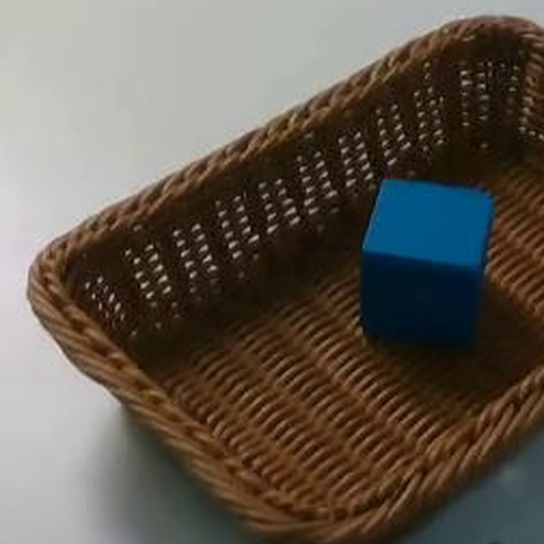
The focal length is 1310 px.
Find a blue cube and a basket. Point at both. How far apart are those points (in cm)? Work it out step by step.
Blue cube: pixel (428, 229), depth ≈ 56.3 cm
Basket: pixel (204, 296), depth ≈ 60.0 cm
Gap across the image ≈ 10.5 cm
Depth gap = 60.0 - 56.3 = 3.7 cm
Total distance = √(gap across the image² + depth gap²) = √(10.5² + 3.7²) = 11.1 cm
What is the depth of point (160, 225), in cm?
57.0
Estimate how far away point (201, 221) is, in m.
0.584
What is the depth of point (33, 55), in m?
0.738
